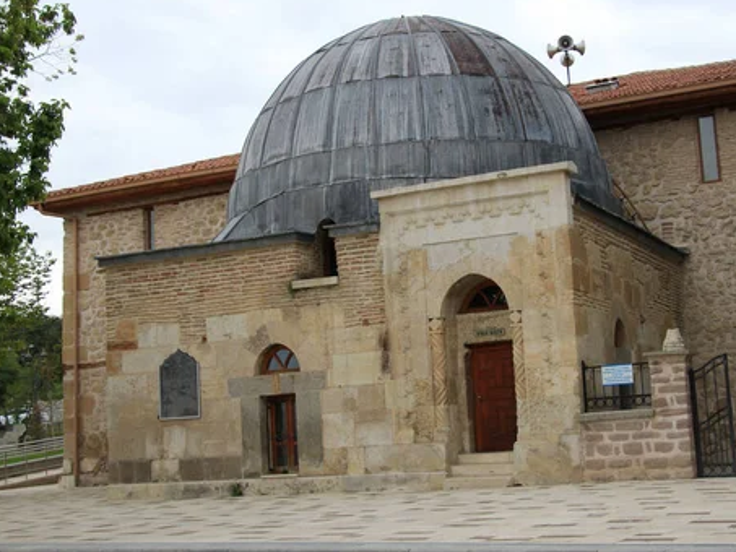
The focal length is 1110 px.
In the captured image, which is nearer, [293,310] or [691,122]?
[293,310]

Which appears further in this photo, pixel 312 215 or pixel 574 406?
pixel 312 215

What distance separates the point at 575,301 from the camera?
48.0 ft

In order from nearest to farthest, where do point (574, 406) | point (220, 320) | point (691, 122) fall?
point (574, 406)
point (220, 320)
point (691, 122)

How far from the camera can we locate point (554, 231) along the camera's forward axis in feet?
48.6

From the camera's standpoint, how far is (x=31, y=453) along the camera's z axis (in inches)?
1324

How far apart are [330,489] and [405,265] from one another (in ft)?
10.9

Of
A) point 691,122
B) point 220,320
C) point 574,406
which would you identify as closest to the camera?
point 574,406

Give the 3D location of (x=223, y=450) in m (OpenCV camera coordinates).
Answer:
(-2.16, 2.61, 16.66)

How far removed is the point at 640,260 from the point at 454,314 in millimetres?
3810

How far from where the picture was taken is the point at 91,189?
974 inches

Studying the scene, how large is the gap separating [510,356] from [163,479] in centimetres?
567

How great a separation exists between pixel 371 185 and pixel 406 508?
6533 millimetres

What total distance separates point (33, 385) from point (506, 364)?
38530 millimetres

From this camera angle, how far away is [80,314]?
25101 mm

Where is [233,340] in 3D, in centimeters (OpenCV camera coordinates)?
(-204, 97, 1686)

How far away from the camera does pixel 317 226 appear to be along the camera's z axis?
1761 cm

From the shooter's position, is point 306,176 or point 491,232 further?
point 306,176

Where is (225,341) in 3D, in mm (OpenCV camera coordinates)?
(-2169, 999, 16925)

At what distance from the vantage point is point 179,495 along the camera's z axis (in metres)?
16.6

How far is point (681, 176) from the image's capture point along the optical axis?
790 inches

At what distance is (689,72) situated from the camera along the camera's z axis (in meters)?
21.2

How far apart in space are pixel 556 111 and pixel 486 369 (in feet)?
17.3
